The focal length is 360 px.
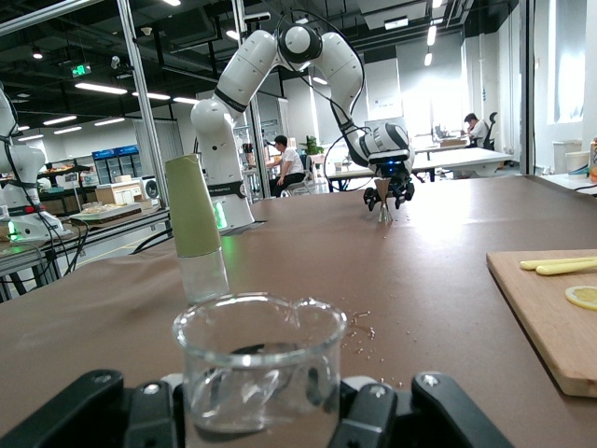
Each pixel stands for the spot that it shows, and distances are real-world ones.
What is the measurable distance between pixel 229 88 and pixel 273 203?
26.17 inches

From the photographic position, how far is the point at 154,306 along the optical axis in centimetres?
59.0

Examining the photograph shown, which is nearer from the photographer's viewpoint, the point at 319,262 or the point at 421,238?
the point at 319,262

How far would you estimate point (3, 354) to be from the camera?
49.4 cm

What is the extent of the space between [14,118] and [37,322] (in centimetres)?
129.1

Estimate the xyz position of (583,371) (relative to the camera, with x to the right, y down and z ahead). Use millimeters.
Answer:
(226, 117, 286)

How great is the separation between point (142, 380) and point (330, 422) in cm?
36.8

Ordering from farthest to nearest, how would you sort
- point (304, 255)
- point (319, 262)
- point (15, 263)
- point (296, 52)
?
1. point (15, 263)
2. point (296, 52)
3. point (304, 255)
4. point (319, 262)

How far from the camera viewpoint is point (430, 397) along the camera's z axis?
0.10 metres

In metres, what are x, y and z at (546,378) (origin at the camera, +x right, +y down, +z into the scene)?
(0.213, 0.133, 0.311)

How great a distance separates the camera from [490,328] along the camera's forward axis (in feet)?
1.31

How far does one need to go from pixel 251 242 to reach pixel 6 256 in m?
0.97

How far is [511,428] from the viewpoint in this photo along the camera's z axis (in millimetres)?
264

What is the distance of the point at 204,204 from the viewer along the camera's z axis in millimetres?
562

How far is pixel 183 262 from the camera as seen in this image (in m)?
0.56

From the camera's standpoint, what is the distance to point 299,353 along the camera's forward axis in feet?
0.35

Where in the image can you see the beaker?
(256, 359)

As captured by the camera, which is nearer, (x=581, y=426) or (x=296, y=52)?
(x=581, y=426)
